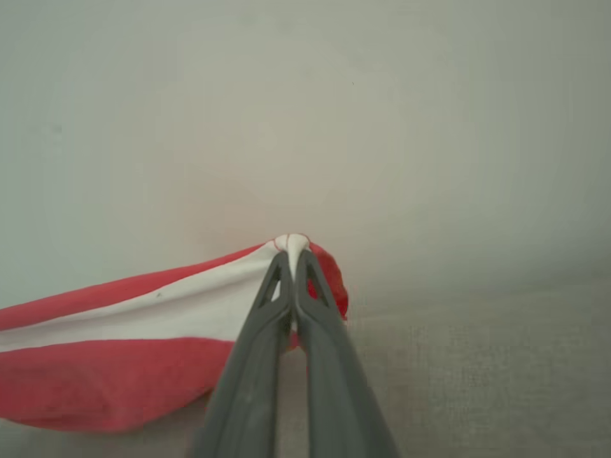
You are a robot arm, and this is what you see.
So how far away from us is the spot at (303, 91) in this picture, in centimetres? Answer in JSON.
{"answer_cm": 31.0}
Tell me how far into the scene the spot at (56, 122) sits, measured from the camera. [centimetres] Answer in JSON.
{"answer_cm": 37.4}
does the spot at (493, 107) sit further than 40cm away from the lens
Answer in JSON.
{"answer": false}
